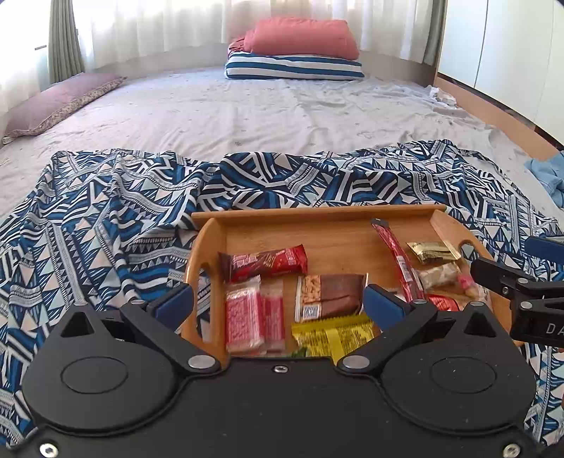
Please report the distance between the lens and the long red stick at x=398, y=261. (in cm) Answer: 26.0
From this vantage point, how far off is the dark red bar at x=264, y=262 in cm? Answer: 26.1
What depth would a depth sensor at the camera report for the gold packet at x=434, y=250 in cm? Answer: 28.8
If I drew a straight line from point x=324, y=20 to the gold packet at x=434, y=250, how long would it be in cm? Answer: 126.6
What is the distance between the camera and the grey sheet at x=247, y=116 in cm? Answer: 63.6
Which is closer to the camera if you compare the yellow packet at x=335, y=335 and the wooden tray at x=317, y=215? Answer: yellow packet
